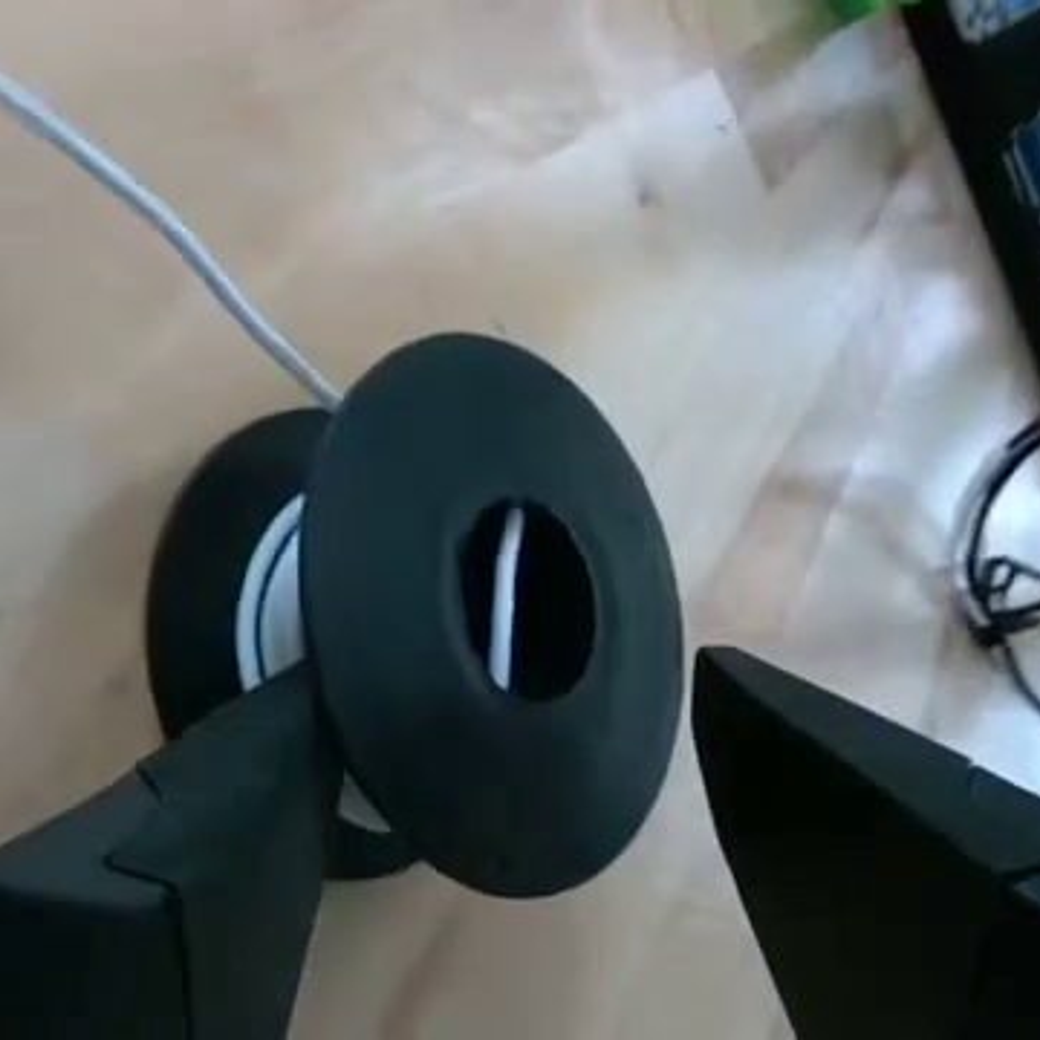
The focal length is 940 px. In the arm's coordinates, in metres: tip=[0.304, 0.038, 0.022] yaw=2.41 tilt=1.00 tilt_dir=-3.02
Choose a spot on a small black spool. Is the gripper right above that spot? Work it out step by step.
Small black spool: at (486, 651)
Spot straight below the gripper: (505, 690)
Offset right in the image ~ -0.006 m
Offset up in the image ~ 0.004 m
Image right, in the arm's axes = (cos(yaw), sin(yaw)) = (cos(2.41), sin(2.41)) = (-0.744, 0.668)
Image up, in the arm's axes = (-sin(yaw), cos(yaw)) = (-0.668, -0.744)
Move = offset right * image right + offset up * image up = -0.006 * (-0.744, 0.668) + 0.004 * (-0.668, -0.744) = (0.002, -0.007) m
New position = tip + move = (0.304, 0.038) + (0.002, -0.007) = (0.306, 0.031) m
Length of the move = sqrt(0.002**2 + (-0.007)**2) = 0.007 m
Lined up (within 0.02 m)? 0.007 < 0.02, so yes
